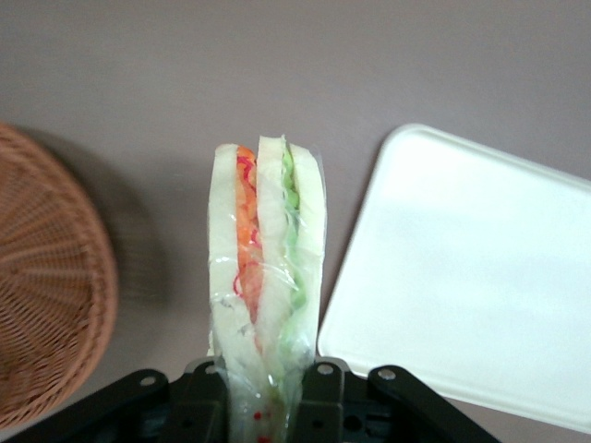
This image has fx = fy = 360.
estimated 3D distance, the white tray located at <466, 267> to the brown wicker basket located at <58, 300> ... 16.5 inches.
